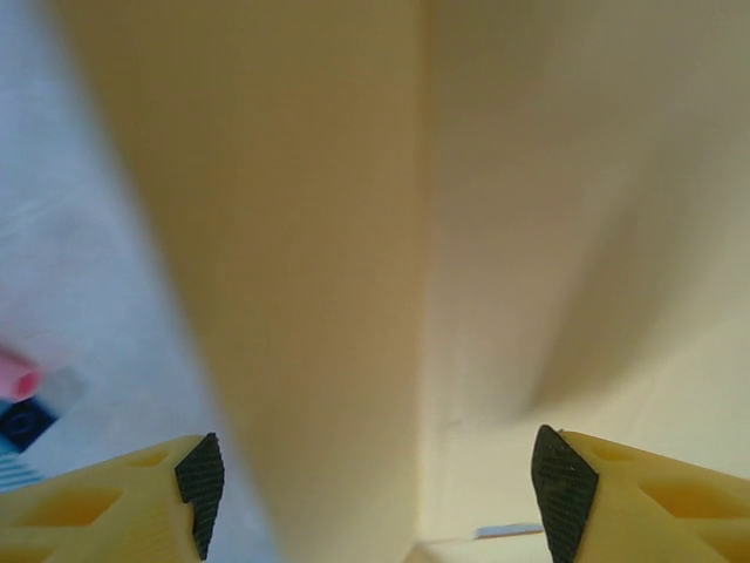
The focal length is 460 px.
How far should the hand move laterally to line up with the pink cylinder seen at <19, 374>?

22.0 centimetres left

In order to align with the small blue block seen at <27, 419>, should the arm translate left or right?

Left

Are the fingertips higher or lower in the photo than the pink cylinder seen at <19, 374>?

Lower

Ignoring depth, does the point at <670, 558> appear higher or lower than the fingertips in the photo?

Lower

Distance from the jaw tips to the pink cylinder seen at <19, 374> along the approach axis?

16.1 centimetres

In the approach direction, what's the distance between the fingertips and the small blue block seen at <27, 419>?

18.2 centimetres

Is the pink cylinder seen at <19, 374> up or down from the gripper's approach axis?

Down

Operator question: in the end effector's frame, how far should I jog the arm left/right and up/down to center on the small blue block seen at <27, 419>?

24.8 centimetres left / 16.0 centimetres down

